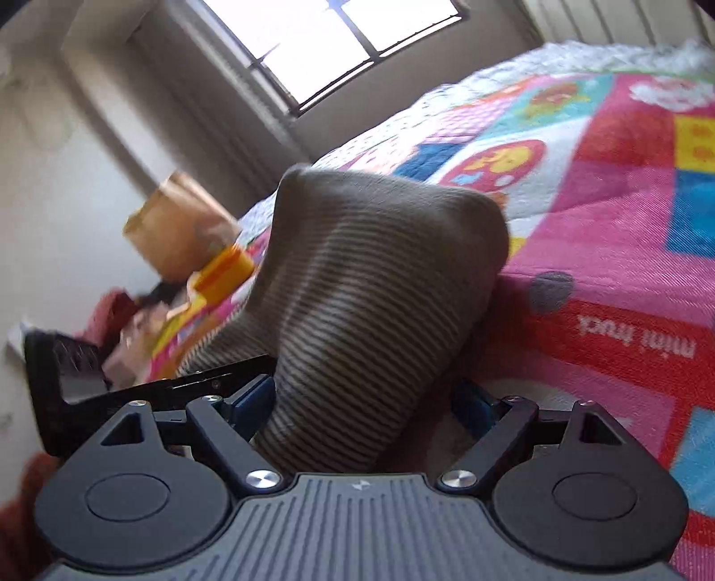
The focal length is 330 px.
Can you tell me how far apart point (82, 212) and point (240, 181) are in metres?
1.206

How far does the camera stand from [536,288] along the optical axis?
0.491 ft

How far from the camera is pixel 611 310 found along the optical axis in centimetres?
11.3

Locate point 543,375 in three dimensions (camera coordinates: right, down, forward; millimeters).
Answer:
(75, 29, 121)

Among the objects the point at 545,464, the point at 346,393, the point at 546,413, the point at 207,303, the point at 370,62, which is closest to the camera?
the point at 545,464

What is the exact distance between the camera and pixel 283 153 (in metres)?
2.002

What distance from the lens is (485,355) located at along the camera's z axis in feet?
0.481

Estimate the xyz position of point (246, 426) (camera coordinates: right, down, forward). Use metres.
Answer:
(-0.039, 0.041, 0.102)

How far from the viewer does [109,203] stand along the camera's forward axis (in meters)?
1.324

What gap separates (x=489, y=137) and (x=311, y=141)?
1.957m

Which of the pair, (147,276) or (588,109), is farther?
(147,276)

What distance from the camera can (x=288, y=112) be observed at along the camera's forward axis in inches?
76.99

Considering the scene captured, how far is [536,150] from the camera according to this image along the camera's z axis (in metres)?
0.263

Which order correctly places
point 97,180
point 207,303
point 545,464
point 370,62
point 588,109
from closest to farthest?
point 545,464, point 588,109, point 207,303, point 97,180, point 370,62

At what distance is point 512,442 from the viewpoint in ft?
0.225

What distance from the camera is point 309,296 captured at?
0.139 meters

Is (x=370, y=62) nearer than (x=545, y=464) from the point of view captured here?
No

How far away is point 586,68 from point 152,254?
131.0 cm

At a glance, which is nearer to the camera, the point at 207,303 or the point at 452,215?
the point at 452,215

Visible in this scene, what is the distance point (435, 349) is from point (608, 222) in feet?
0.460

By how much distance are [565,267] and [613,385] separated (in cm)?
7.2

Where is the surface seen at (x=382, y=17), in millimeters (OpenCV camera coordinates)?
(131, -1768, 1489)

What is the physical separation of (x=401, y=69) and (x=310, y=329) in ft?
6.883
